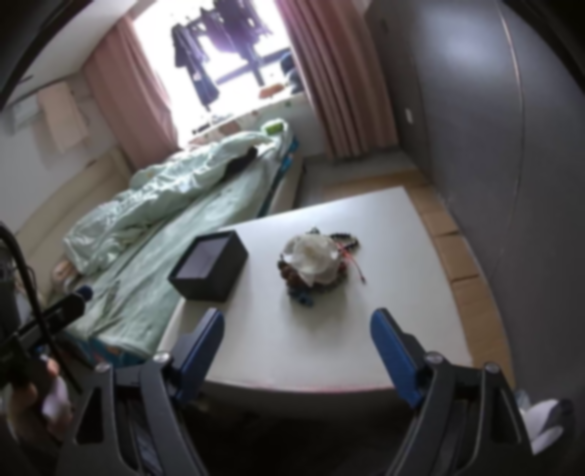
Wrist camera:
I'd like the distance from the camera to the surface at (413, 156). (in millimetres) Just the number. 1300
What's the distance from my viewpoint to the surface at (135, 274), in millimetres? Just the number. 546
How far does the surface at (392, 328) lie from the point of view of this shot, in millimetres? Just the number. 89
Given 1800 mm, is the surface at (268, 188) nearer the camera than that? yep
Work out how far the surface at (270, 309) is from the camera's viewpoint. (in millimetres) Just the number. 304
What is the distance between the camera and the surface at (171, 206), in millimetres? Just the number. 821
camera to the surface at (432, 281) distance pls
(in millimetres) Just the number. 236
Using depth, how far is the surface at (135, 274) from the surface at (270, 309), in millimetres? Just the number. 503
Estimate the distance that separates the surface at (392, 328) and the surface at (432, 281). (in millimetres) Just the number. 192
